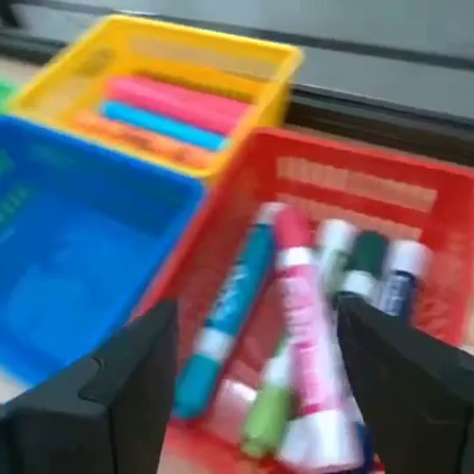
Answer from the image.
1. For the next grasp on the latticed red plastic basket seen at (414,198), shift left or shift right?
I'd say right.
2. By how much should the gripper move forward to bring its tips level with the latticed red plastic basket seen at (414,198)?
Something like 10.3 cm.
